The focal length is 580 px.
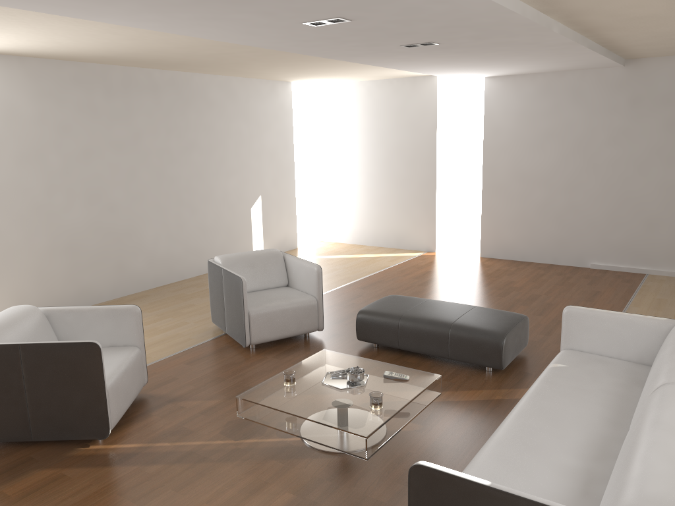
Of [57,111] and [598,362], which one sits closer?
[598,362]

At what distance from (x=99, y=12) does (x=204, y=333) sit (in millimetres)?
3001

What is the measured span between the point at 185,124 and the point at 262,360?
379cm

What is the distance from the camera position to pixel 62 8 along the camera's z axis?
3246 mm

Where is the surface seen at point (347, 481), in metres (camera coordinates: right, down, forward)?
(0.05, 1.20, 3.07)

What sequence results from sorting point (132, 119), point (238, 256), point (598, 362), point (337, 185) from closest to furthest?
point (598, 362) < point (238, 256) < point (132, 119) < point (337, 185)

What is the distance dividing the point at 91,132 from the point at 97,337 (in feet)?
9.99

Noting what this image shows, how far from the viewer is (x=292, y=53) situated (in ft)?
19.2

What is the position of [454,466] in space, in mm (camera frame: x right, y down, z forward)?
(638, 1167, 3189)

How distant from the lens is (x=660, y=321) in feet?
11.5

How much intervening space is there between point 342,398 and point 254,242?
5.46 meters

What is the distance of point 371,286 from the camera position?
696 centimetres

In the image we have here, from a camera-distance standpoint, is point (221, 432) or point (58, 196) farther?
point (58, 196)

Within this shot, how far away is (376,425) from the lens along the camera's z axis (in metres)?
3.04

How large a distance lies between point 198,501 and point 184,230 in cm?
494

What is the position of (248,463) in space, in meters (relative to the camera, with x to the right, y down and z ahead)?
(-0.50, 1.18, 3.27)

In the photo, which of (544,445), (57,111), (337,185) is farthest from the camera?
(337,185)

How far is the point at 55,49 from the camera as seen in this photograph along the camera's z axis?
5.20 metres

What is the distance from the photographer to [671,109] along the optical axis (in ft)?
22.4

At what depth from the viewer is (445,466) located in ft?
10.5

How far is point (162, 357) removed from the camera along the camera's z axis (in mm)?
4880

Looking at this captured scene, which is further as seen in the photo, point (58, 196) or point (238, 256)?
point (58, 196)

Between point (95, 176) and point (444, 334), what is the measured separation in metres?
4.18
